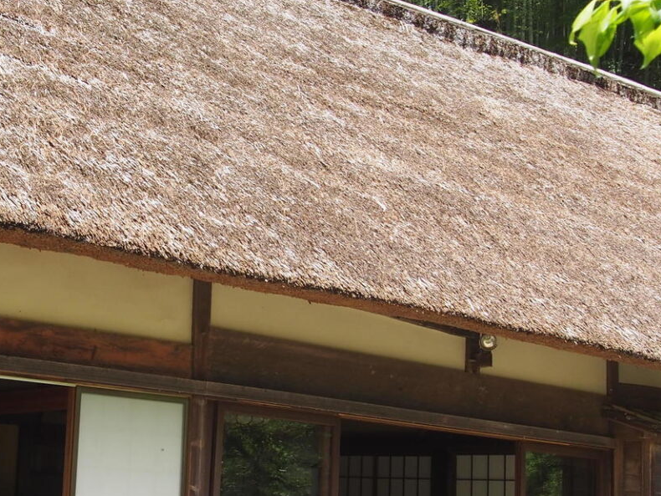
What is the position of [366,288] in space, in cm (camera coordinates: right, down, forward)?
(16, 18, 552)

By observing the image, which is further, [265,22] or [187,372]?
[265,22]

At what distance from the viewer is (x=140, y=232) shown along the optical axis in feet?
15.8

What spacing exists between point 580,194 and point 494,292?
251 cm

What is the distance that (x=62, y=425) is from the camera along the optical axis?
25.8ft

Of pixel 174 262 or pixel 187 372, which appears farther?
pixel 187 372

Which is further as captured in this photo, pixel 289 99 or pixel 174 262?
pixel 289 99

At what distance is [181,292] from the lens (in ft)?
19.6

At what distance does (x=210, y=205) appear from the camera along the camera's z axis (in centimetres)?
532

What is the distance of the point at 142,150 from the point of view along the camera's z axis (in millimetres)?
5374

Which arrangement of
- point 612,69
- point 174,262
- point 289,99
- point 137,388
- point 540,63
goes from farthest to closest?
point 612,69 → point 540,63 → point 289,99 → point 137,388 → point 174,262

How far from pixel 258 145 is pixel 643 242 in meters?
3.28

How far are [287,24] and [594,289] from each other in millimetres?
2955

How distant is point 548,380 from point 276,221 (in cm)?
288

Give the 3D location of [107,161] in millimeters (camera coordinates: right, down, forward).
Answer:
(-948, -370, 5110)

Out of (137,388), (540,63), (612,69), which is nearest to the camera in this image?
(137,388)

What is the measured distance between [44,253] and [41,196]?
947 mm

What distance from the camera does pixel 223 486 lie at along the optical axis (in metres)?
6.05

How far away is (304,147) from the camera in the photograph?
21.5 ft

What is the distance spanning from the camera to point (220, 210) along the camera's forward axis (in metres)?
5.33

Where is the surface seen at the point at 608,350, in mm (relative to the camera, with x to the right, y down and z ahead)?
(1439, 539, 6538)

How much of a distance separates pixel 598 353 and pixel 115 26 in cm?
310

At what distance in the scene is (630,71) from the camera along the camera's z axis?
21211 millimetres
